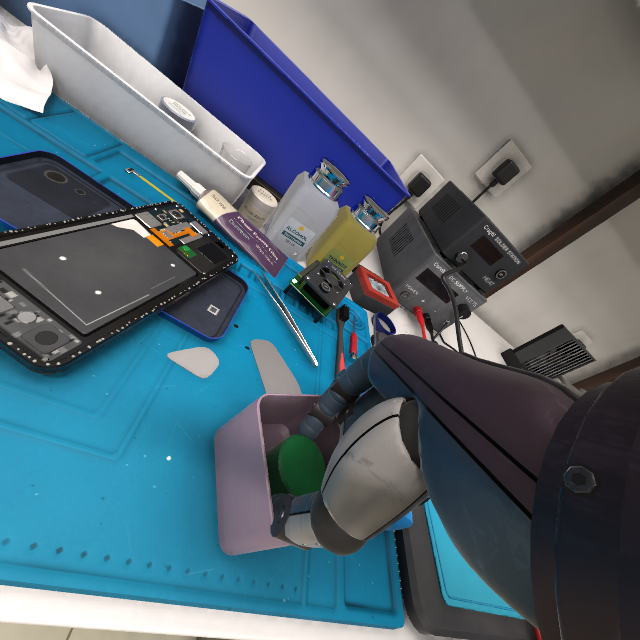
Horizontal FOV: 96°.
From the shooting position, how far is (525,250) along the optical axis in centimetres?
71.0

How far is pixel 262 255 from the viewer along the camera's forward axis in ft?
0.951

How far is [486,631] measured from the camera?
0.623 ft

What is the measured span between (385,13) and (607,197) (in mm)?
578

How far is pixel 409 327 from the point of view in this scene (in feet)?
1.498

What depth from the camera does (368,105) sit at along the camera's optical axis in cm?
55.9

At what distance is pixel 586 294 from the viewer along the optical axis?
82.1 cm

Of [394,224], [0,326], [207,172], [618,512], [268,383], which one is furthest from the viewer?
[394,224]

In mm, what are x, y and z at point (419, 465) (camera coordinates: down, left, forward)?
(35, -24, 69)

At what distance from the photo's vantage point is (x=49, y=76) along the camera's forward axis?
23.6cm

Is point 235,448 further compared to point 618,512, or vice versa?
point 235,448

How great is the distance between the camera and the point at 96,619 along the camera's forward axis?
3.99 inches

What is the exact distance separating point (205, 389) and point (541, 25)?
29.77 inches

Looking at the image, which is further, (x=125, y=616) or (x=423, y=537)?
(x=423, y=537)

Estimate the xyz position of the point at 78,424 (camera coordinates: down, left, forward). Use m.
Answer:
(0.046, 0.107, 0.126)

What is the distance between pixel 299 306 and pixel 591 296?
965mm

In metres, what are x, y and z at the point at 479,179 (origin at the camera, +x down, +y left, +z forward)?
(-0.309, -0.350, 0.629)

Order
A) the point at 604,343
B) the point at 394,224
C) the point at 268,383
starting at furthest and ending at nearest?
the point at 604,343
the point at 394,224
the point at 268,383

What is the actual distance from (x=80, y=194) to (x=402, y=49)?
23.10 inches

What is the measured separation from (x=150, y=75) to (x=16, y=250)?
0.267m

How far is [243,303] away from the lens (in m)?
0.239

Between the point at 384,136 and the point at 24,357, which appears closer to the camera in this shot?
the point at 24,357

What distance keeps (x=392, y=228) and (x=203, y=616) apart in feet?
1.907
